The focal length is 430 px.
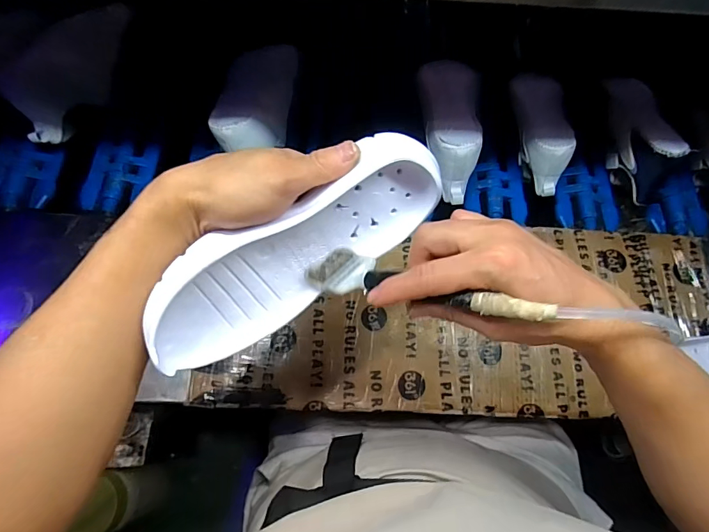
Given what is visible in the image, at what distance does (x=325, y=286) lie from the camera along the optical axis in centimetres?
32.8

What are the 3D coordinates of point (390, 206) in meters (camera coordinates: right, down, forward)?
(0.030, -0.047, 0.342)

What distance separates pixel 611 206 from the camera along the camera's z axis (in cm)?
62.5

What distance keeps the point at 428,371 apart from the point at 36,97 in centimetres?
65.0

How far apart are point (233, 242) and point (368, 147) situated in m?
0.117

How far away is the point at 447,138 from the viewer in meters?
0.548

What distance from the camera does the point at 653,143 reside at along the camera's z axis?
558 millimetres

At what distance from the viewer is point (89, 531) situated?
0.509 m

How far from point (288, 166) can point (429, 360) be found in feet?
1.075

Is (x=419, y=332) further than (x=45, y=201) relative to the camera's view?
No

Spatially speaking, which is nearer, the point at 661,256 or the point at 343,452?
the point at 343,452

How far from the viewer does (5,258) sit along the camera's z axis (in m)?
0.661

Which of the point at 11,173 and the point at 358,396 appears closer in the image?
the point at 358,396

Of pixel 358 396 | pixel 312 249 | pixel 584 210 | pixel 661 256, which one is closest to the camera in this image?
pixel 312 249

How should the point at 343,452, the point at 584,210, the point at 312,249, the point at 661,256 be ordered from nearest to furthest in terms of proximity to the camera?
the point at 312,249 → the point at 343,452 → the point at 661,256 → the point at 584,210

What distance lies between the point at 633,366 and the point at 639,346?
1.3cm

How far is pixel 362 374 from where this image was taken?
20.44 inches

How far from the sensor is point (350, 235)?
342 mm

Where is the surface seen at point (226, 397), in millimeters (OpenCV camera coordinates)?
(-149, 154, 515)

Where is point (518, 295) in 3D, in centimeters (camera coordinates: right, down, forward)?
(9.8, 1.8, 24.9)

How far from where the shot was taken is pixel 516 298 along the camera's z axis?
0.814 feet

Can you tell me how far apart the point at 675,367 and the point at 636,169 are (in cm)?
42.1

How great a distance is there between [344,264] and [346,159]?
0.080m
